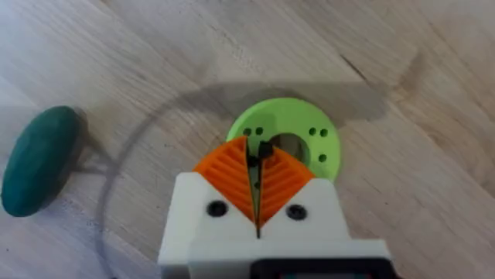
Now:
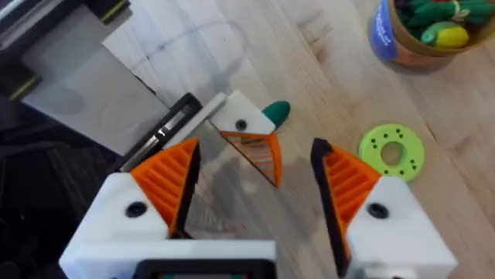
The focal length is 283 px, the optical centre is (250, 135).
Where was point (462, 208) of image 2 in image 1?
[435, 179]
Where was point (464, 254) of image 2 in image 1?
[454, 248]
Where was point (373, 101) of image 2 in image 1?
[235, 44]
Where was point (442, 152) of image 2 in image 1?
[381, 98]
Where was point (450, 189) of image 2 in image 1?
[410, 156]
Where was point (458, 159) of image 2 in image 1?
[411, 100]
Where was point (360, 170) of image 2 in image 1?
on the gripper
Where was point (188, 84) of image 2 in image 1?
out of view
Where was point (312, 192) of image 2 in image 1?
hidden
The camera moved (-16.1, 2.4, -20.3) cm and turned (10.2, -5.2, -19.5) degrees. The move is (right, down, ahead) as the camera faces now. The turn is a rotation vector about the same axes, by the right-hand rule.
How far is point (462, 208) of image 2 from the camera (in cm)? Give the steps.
Same point in image 1: (435, 179)
Lens distortion: small
With the camera's turn undone = (435, 179) rotated by (-10.2, 5.2, 19.5) degrees = (450, 310)
Disparity in y = 310 - 208 = 102 px
Pixels from centre = 310 - 135 = 175 px
Depth = (focal length × move down - pixels from centre × move ahead) / disparity = (283 × 2.4 - 175 × (-20.3)) / 102 = (679.2 - (-3552.5)) / 102 = 4231.7 / 102 = 41.5 cm
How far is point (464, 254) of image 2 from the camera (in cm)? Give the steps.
Same point in image 1: (454, 248)
Lens distortion: small
With the camera's turn undone = (454, 248) rotated by (-10.2, 5.2, 19.5) degrees = (454, 405)
Disparity in y = 405 - 254 = 151 px
Pixels from centre = 405 - 135 = 270 px
Depth = (focal length × move down - pixels from centre × move ahead) / disparity = (283 × 2.4 - 270 × (-20.3)) / 151 = (679.2 - (-5481)) / 151 = 6160.2 / 151 = 40.8 cm
